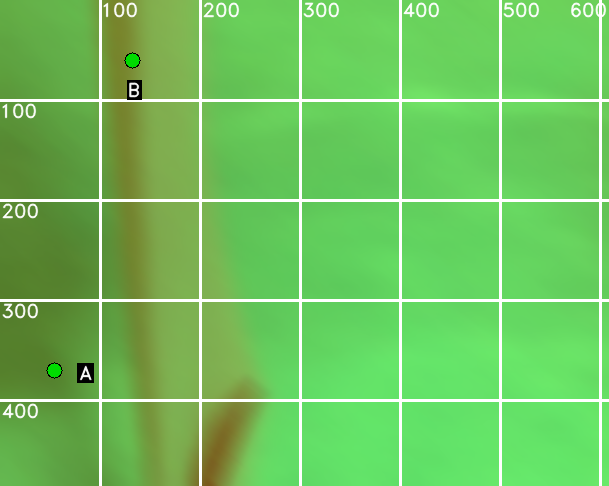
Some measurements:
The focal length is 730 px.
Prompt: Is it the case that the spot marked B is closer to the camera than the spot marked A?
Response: no

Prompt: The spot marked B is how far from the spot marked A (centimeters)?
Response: around 10.6 cm

